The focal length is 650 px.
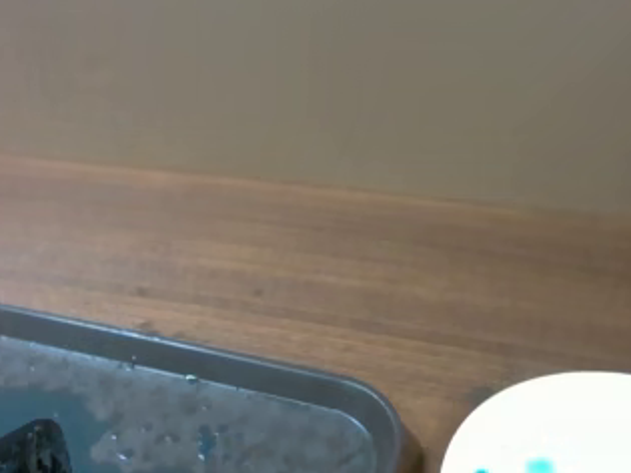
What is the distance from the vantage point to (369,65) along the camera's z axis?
0.59 meters

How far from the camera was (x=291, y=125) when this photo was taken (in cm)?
63.8

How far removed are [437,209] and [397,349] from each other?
217mm

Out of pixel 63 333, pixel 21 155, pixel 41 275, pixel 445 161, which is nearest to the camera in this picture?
pixel 63 333

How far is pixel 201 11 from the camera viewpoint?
61.4cm

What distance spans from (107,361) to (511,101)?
0.39m

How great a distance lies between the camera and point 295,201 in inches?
24.75

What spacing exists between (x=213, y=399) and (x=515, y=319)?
209mm

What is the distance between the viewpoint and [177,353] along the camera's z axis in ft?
1.33

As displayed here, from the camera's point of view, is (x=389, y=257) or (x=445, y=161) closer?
(x=389, y=257)

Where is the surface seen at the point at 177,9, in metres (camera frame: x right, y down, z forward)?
(-0.128, -0.214, 0.620)

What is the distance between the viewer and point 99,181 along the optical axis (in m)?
0.69

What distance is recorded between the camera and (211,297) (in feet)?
1.59

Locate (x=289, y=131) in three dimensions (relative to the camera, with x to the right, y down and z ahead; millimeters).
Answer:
(-24, -104, 642)

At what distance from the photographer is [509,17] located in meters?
0.53

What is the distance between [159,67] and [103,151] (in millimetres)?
124

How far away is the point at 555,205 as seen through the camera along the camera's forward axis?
23.35 inches

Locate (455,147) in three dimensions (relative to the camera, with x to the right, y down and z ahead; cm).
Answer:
(13.2, -8.4, 59.7)

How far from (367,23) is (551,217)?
244mm

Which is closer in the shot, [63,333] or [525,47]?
[63,333]

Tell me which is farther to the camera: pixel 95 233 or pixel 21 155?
pixel 21 155

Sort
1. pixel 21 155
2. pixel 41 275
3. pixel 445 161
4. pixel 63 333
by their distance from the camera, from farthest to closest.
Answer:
pixel 21 155 → pixel 445 161 → pixel 41 275 → pixel 63 333

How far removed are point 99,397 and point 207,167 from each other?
344 millimetres
